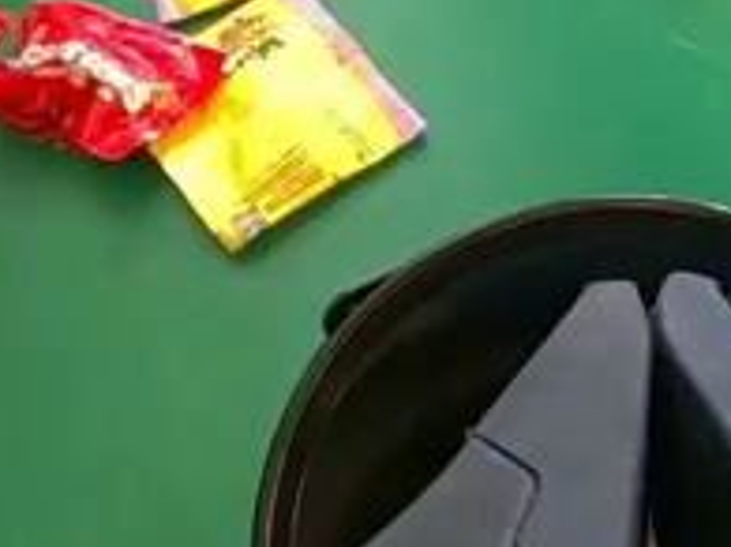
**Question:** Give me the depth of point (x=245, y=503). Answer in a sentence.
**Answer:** The distance from the camera to point (x=245, y=503) is 36.6 centimeters.

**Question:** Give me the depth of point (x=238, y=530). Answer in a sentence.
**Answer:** The distance from the camera to point (x=238, y=530) is 36.3 centimeters.

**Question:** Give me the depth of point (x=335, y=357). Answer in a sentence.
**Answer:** The distance from the camera to point (x=335, y=357) is 25.6 centimeters.

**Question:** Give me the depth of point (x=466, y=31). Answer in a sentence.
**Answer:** The distance from the camera to point (x=466, y=31) is 42.8 centimeters.

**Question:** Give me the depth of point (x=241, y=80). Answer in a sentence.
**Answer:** The distance from the camera to point (x=241, y=80) is 41.7 centimeters.

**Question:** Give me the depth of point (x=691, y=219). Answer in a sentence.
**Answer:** The distance from the camera to point (x=691, y=219) is 26.0 centimeters.

